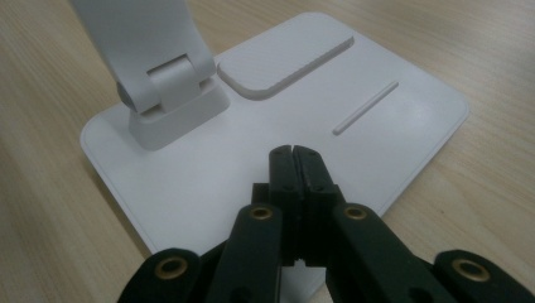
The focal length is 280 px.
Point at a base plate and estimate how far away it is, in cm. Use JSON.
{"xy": [181, 186], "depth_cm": 11.3}
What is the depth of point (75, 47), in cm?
19.2
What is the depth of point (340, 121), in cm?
13.6
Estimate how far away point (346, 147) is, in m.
0.128
